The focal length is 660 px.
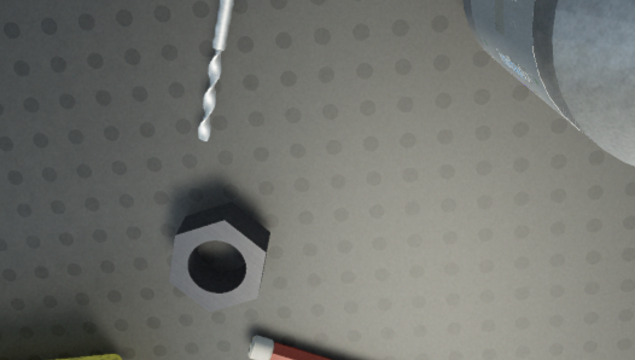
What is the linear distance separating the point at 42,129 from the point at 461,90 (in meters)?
0.15

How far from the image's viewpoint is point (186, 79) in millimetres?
228

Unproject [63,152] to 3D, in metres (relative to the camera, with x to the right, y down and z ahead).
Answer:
(-0.092, -0.010, 0.239)

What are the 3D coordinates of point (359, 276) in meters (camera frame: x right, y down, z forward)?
(0.016, 0.036, 0.253)

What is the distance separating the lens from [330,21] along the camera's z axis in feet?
0.72

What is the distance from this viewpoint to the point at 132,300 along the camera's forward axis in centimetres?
26.0

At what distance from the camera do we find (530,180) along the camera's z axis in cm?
23.7

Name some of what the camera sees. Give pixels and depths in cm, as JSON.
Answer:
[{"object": "nut", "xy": [210, 278], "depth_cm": 24.6}]

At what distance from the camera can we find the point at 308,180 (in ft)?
0.79

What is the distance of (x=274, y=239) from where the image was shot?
0.25 meters

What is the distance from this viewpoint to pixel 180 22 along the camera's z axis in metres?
0.22

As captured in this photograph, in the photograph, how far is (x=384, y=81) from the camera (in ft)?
0.74
